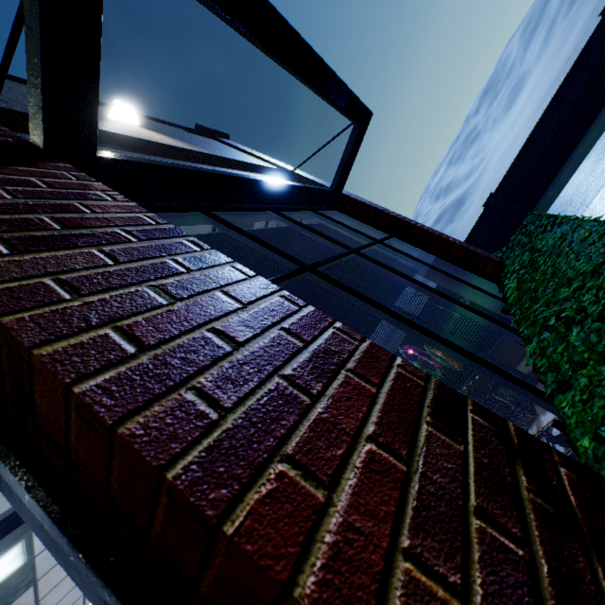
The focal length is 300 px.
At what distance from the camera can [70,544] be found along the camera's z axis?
1.82 ft

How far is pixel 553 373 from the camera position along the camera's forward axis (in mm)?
1729

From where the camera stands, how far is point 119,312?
69 centimetres

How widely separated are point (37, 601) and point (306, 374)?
8.88 metres

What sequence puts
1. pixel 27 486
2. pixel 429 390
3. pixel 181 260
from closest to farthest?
pixel 27 486 < pixel 429 390 < pixel 181 260

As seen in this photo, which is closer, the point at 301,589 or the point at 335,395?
the point at 301,589

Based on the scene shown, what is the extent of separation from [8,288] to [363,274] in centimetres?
324

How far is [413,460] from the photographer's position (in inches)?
24.2

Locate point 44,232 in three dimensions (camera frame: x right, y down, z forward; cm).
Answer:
(-74, -20, 87)

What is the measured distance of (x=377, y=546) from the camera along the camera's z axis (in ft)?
1.47

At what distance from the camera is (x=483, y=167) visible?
133ft

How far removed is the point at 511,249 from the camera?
4.48m

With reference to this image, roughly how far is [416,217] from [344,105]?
78.8 metres

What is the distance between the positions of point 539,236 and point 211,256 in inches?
154

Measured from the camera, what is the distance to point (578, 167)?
846 centimetres

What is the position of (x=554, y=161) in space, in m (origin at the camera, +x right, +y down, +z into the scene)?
(8.61, -4.83, 10.34)

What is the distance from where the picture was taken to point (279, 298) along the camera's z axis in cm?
103

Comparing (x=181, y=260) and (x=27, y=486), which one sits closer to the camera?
(x=27, y=486)

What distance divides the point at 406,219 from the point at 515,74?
58820 mm

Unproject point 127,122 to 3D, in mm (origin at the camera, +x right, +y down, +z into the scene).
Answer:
(-2220, -2280, 3830)

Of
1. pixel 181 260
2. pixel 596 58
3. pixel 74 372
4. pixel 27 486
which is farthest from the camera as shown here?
pixel 596 58

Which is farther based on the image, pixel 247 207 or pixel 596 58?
pixel 596 58

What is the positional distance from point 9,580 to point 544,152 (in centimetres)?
1698
